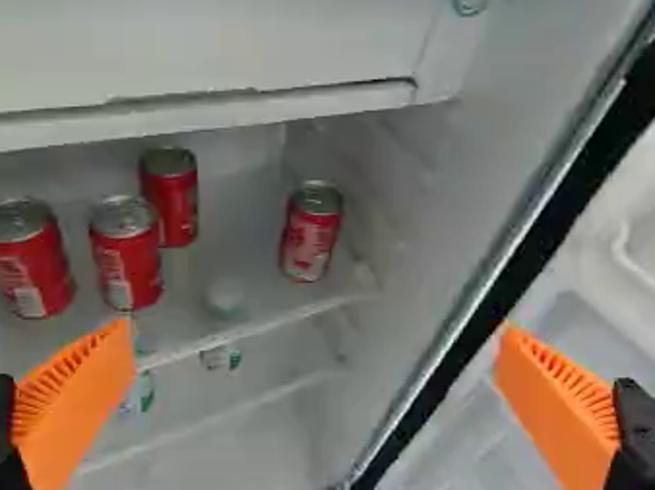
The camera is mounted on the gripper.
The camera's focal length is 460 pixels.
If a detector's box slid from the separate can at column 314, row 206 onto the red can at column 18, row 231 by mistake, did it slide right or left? Left
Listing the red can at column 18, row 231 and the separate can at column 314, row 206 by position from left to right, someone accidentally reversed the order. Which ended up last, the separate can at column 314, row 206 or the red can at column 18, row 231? The red can
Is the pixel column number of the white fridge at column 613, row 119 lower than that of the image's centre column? No
